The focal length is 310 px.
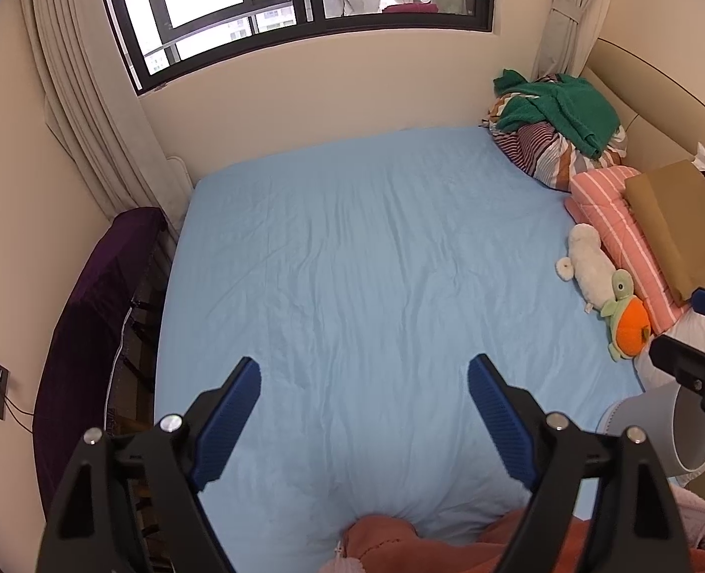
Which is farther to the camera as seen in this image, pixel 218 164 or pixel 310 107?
pixel 218 164

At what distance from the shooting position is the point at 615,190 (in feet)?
2.218

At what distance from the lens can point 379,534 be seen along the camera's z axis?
37.7 centimetres

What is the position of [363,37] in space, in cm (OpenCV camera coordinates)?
(3.4, -95.7, 89.4)

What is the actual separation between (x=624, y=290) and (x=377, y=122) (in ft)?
3.793

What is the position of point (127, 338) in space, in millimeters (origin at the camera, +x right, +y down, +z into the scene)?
(-772, 182, 831)

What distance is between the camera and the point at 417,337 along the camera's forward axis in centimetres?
72.6

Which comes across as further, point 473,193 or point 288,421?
point 473,193

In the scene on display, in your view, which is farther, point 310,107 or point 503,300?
point 310,107

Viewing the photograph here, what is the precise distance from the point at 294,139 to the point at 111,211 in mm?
932

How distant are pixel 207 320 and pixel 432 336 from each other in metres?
0.624

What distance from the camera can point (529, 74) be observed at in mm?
1015

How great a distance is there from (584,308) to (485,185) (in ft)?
1.841

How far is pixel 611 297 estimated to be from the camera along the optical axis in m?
0.636

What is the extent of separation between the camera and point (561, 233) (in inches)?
33.45

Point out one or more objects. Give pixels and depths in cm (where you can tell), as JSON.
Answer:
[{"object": "striped pink pillow", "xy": [622, 234], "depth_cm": 63.6}, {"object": "brown paper bag", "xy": [682, 224]}, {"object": "green garment", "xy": [562, 104], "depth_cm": 79.7}, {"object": "pale round bin", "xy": [662, 429]}]

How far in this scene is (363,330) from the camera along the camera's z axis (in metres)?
0.751

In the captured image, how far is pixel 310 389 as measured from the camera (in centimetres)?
68.7
